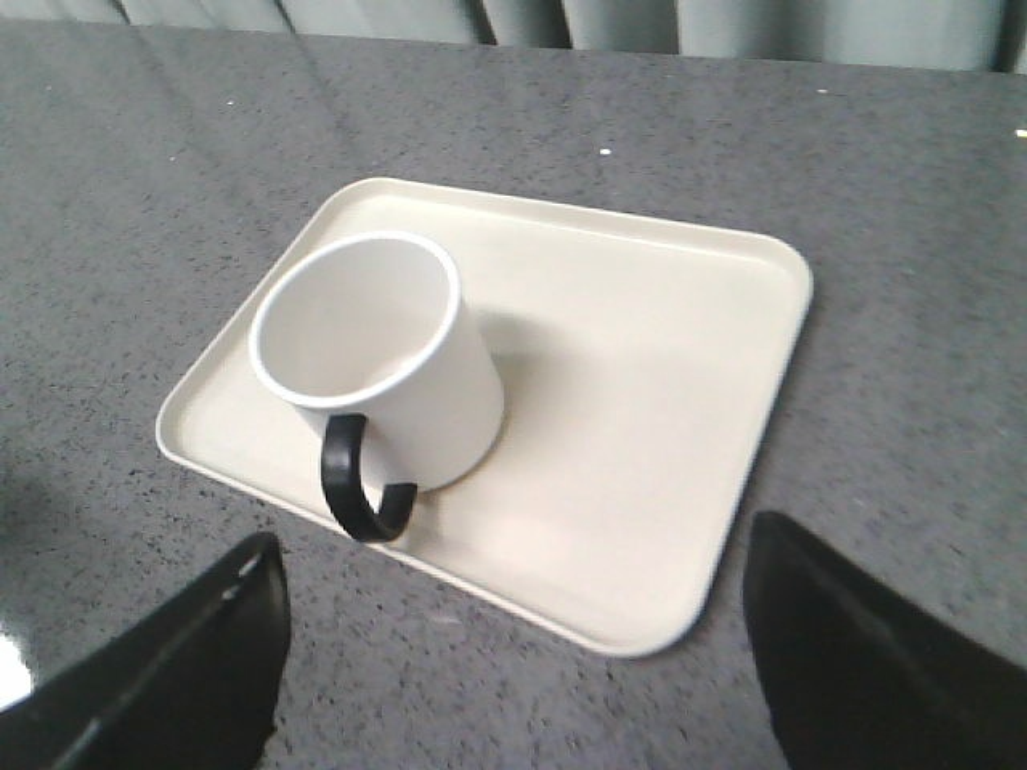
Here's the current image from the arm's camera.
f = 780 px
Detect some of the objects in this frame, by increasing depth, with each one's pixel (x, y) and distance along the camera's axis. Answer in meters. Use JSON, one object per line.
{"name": "cream rectangular tray", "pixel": [641, 363], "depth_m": 0.380}
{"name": "white mug", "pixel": [373, 337], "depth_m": 0.386}

